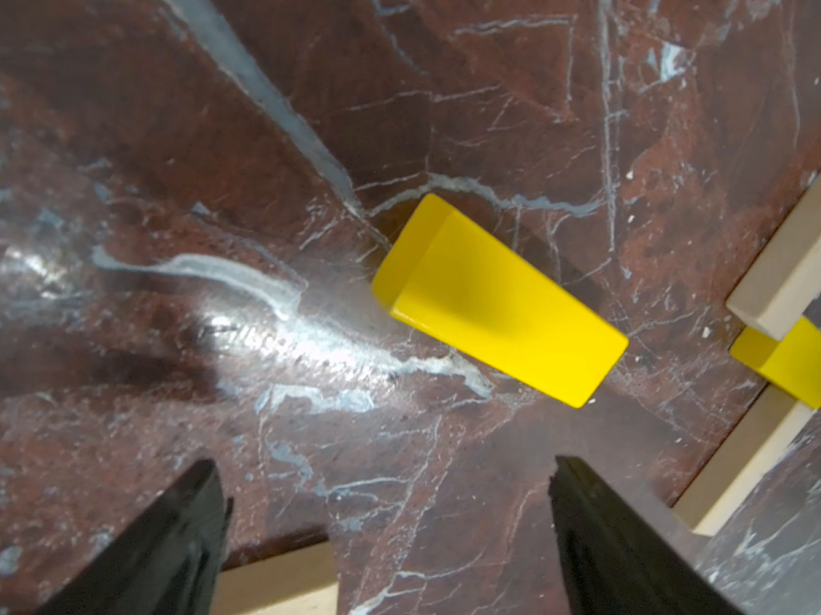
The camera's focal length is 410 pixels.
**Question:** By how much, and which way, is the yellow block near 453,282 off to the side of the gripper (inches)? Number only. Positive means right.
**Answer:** +0.7

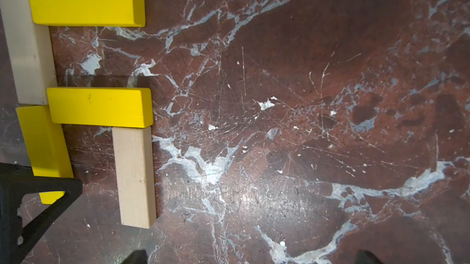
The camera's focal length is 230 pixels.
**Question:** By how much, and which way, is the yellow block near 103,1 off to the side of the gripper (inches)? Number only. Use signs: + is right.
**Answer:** -4.5

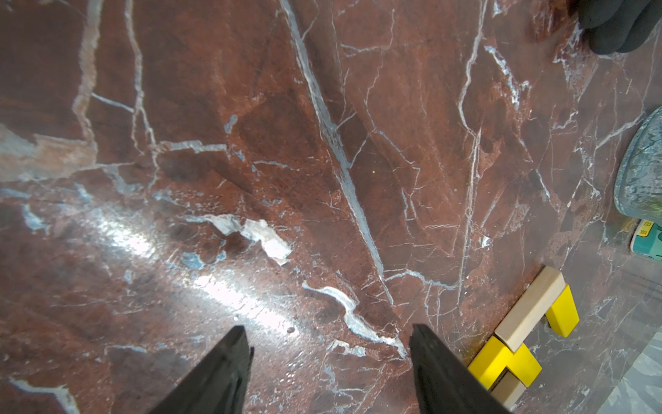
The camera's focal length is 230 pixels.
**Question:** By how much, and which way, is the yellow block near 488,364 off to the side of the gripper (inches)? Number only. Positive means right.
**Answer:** +6.4

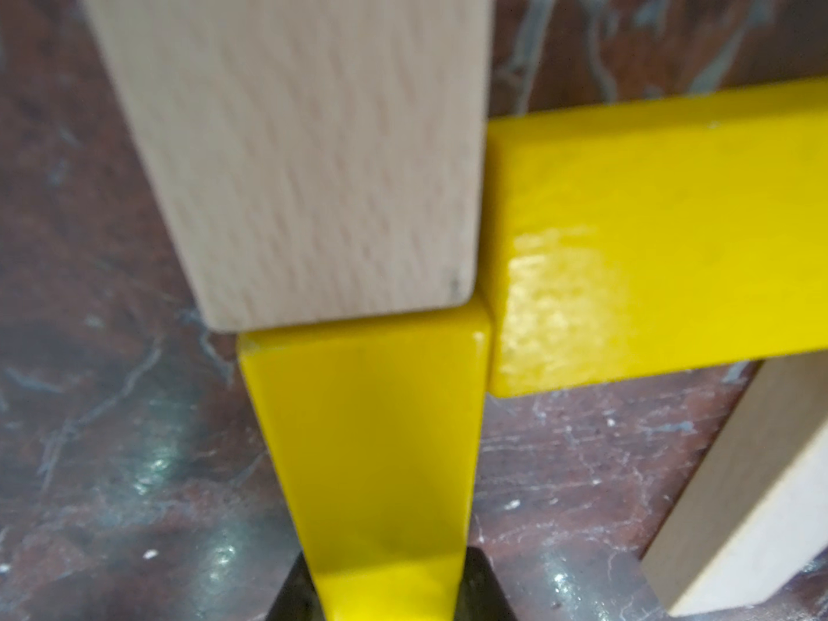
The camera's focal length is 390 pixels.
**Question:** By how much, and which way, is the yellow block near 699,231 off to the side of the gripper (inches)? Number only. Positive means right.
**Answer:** +1.3

